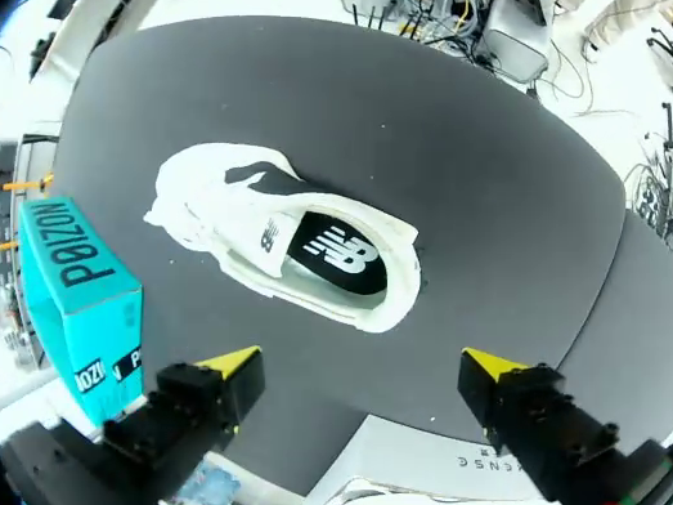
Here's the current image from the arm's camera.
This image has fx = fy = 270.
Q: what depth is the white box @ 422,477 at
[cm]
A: roughly 20.2 cm
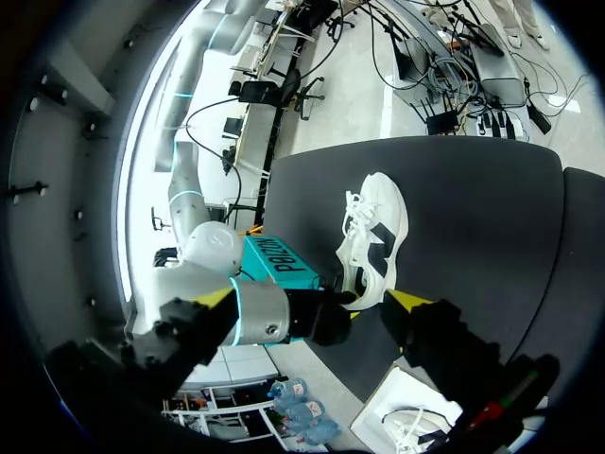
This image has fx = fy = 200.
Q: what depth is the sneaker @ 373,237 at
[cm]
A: roughly 36.0 cm
